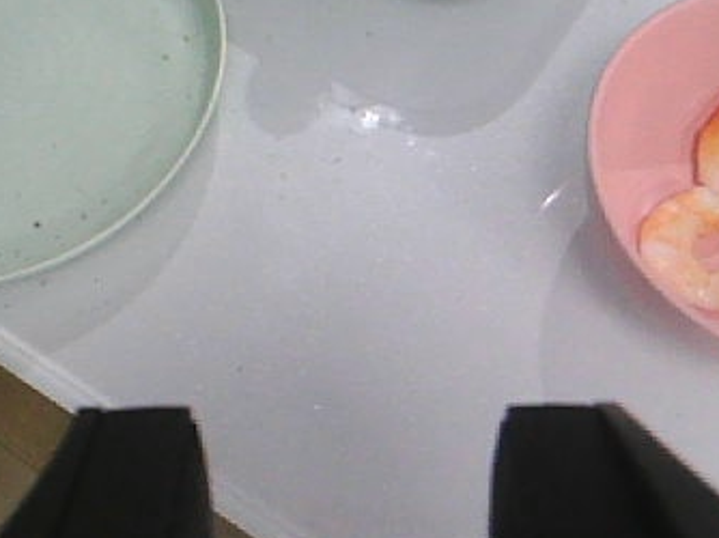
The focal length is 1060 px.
Input: please estimate depth for the spot at pixel (610, 164)
Output: approximately 0.359 m
Input: Compute the depth of the spot at pixel (194, 134) in camera coordinates.
Output: approximately 0.362 m
Input: Based on this photo, what's the distance between the spot at pixel (610, 164) and the spot at pixel (16, 91)?
Output: approximately 0.214 m
Input: I'm trying to tell which is farther from the camera, the spot at pixel (78, 465) or the spot at pixel (16, 91).
Output: the spot at pixel (16, 91)
Input: The spot at pixel (188, 160) — depth?
Output: approximately 0.381 m
